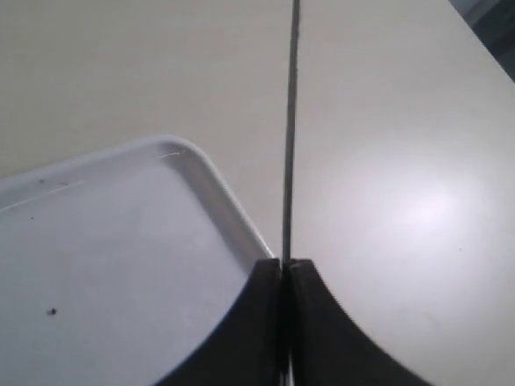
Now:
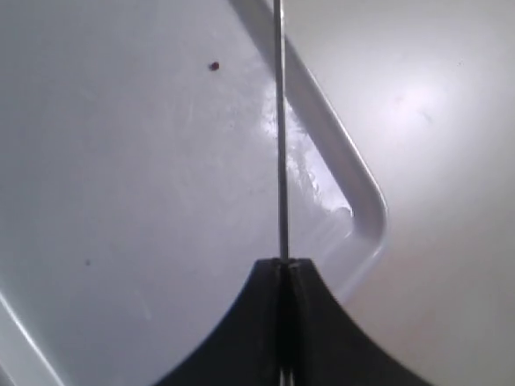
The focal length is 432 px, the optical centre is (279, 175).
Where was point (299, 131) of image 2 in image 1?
hidden
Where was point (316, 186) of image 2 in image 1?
out of view
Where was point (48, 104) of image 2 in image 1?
out of view
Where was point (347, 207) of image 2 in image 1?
out of view
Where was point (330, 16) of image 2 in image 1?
[331, 246]
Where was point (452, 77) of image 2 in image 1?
[456, 271]
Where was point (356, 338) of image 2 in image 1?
on the gripper
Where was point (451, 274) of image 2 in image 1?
out of view
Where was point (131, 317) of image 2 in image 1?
out of view
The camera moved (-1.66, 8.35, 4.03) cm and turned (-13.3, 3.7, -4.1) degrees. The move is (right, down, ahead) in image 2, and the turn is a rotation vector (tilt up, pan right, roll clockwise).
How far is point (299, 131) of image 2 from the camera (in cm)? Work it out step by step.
Same point in image 1: hidden, so can't triangulate
Estimated depth ≈ 23.3 cm
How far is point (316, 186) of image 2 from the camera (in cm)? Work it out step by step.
Same point in image 1: out of view, so can't triangulate
Estimated depth ≈ 22.9 cm
